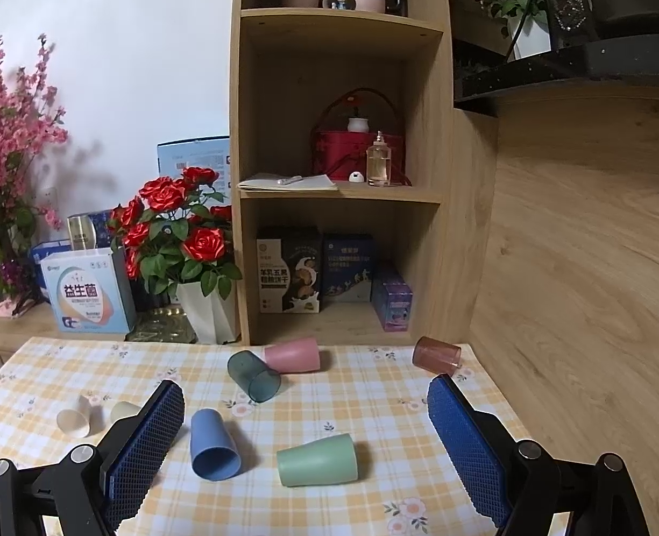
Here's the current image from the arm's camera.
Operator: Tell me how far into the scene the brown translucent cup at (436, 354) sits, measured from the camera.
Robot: 66.4 cm
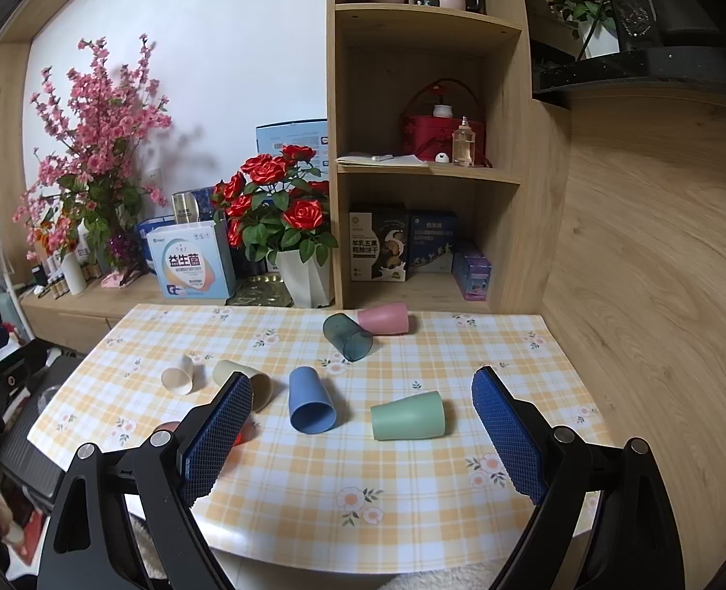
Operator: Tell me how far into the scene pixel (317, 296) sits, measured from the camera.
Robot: 78.4 cm
